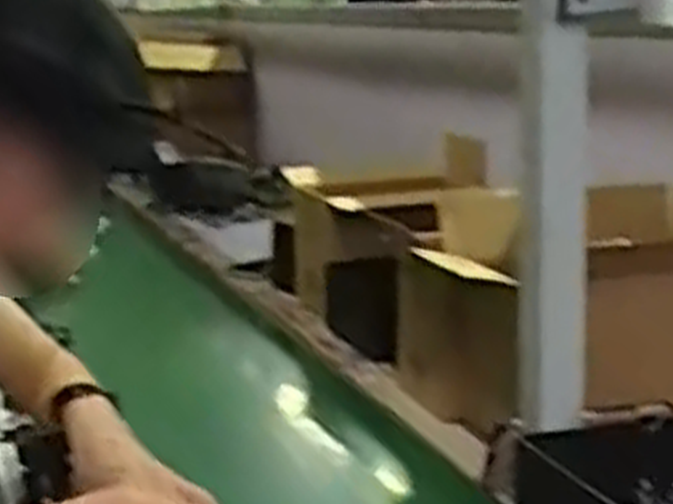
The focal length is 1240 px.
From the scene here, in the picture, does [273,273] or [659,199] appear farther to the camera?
[273,273]

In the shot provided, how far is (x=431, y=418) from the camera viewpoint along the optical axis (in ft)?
3.99

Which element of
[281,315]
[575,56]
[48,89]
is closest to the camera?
[48,89]

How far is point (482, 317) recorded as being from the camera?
112.7 cm

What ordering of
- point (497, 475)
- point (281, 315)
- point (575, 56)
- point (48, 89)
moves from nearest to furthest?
point (48, 89) → point (575, 56) → point (497, 475) → point (281, 315)

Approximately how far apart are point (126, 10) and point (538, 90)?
1553mm

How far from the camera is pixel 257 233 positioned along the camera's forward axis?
2.07 m

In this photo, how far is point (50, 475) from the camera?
1081 millimetres

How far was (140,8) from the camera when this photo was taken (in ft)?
7.50

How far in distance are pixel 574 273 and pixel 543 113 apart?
129mm

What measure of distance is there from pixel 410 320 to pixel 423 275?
0.217 ft

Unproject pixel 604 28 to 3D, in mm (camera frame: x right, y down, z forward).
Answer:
(195, -163, 912)

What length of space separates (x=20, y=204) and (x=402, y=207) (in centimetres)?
59.3

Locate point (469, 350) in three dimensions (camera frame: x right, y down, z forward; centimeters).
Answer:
(12.3, 9.1, 115.2)

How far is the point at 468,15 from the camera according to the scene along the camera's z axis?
5.225ft

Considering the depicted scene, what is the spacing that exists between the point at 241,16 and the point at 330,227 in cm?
92.8

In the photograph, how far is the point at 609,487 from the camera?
0.95m

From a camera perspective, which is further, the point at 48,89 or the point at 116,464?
the point at 116,464

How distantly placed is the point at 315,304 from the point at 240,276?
0.926ft

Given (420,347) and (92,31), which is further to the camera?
(420,347)

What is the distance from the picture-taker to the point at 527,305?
0.96 meters

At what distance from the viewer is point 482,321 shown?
1.13 metres

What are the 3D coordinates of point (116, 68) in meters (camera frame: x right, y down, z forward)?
(-0.173, -0.145, 0.980)
